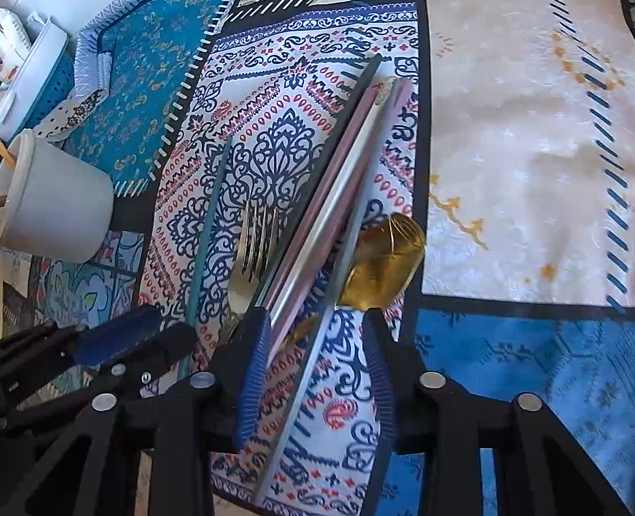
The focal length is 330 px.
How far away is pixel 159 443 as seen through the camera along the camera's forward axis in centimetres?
5.6

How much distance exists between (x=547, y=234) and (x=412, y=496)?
0.137 metres

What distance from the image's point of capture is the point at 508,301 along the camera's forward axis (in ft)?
0.410

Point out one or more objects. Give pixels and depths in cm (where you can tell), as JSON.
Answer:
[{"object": "gold spoon", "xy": [386, 253], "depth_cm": 13.5}, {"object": "blue basket", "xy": [40, 88]}, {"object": "pink chopsticks", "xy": [338, 184], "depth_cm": 15.5}, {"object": "grey chopstick", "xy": [313, 353], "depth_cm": 15.1}, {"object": "white cup", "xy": [56, 200], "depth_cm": 17.3}]

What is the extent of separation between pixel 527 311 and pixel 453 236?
48 mm

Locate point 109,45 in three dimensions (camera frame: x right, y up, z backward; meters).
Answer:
(-0.268, 0.269, -0.292)

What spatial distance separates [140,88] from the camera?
0.816 feet

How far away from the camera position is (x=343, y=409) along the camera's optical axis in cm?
14.2

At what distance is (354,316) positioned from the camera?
14.8 centimetres

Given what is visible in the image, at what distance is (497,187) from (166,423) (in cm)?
15.2

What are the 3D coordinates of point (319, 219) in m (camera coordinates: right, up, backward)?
(0.001, 0.018, -0.155)

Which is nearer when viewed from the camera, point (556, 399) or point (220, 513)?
point (556, 399)

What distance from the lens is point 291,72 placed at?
0.183m

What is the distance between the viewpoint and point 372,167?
153mm

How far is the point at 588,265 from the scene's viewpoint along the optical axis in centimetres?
11.2

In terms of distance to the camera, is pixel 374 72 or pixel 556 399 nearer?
pixel 556 399

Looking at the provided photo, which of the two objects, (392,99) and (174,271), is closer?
(392,99)

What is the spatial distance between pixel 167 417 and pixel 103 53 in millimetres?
425
